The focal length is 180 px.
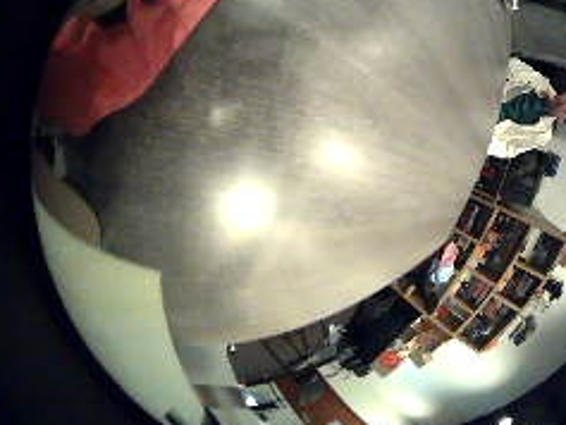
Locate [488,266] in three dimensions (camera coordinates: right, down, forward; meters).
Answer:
(1.905, 0.763, 1.043)

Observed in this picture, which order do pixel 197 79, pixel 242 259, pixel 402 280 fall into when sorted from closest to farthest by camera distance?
pixel 197 79, pixel 242 259, pixel 402 280

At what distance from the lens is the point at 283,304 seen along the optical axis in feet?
0.645

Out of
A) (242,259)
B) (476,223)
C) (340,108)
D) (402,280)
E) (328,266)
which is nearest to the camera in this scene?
(340,108)

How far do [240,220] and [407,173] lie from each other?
0.163m

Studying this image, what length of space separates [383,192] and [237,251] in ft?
0.451

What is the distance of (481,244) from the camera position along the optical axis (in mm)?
1008

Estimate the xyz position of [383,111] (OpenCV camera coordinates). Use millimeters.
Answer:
(73, -76, 106)

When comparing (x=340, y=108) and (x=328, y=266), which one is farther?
(x=328, y=266)

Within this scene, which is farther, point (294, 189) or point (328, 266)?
point (328, 266)

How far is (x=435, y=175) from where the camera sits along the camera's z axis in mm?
177

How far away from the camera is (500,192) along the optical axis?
0.827m

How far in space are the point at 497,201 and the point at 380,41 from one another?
1.927 metres

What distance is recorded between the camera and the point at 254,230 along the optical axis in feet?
0.437

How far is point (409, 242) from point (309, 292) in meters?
0.173

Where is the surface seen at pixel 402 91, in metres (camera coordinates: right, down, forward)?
(0.092, -0.096, 0.100)

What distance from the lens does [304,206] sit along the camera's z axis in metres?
0.135

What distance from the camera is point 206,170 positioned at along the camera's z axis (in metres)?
0.102

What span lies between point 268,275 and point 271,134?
11.7 cm

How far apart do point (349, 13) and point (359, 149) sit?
0.099m

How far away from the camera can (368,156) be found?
0.415ft

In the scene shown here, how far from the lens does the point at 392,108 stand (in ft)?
0.350

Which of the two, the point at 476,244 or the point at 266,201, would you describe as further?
the point at 476,244
